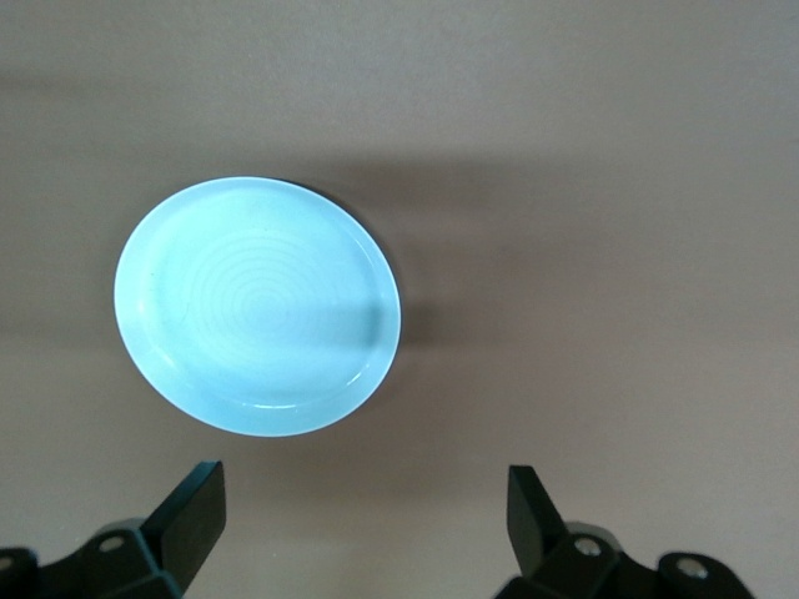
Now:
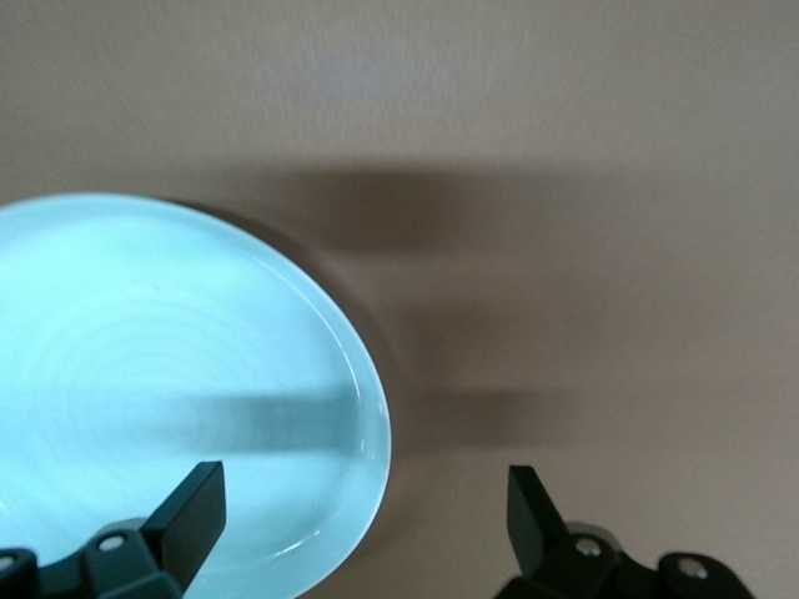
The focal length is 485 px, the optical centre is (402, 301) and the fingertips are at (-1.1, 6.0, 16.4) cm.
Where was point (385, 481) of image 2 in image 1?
[391, 361]
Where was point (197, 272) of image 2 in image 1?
[294, 222]
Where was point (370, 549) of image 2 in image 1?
[378, 403]
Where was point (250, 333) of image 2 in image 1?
[322, 261]
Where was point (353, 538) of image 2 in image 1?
[367, 392]
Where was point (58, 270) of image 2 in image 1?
[211, 218]
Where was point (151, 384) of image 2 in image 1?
[260, 288]
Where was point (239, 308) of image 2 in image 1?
[316, 245]
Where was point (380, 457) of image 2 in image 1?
[389, 343]
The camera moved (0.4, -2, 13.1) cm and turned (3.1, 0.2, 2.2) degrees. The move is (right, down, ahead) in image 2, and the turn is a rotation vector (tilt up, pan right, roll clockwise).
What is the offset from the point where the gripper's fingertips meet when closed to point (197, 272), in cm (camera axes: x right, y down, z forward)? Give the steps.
Match in image 1: (294, 222)
Lens distortion: small
Corrected for the turn = (294, 222) rotated by (-3.1, -0.2, -2.2) degrees = (291, 253)
Disparity in x = 291 - 197 = 94 px
Pixels from centre = 291 - 402 = -111 px
Depth = (focal length · move right - pixels from centre · move ahead) / disparity = (485 · 0.4 - (-111) · 13.1) / 94 = (194 - (-1454.1)) / 94 = 1648.1 / 94 = 17.5 cm
Right of the camera = (x - centre x) · depth / focal length = (197 - 402) · 17.5 / 485 = -7.4 cm
Down from the camera = (y - centre y) · depth / focal length = (272 - 301) · 17.5 / 485 = -1.0 cm
Offset = (right, down, depth) - fingertips = (-7.4, -1.0, 17.5) - (-1.1, 6.0, 16.4) = (-6.3, -7.0, 1.1) cm
Between the fingers? no
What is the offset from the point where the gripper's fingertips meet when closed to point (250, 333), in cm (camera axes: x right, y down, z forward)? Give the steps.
Match in image 1: (322, 261)
Lens distortion: small
Corrected for the turn = (322, 261) rotated by (-3.1, -0.2, -2.2) degrees = (320, 290)
Disparity in x = 320 - 250 = 70 px
Pixels from centre = 320 - 402 = -82 px
Depth = (focal length · move right - pixels from centre · move ahead) / disparity = (485 · 0.4 - (-82) · 13.1) / 70 = (194 - (-1074.2)) / 70 = 1268.2 / 70 = 18.1 cm
Right of the camera = (x - centre x) · depth / focal length = (250 - 402) · 18.1 / 485 = -5.7 cm
Down from the camera = (y - centre y) · depth / focal length = (333 - 301) · 18.1 / 485 = 1.2 cm
Offset = (right, down, depth) - fingertips = (-5.7, 1.2, 18.1) - (-1.1, 6.0, 16.4) = (-4.6, -4.8, 1.7) cm
Between the fingers? no
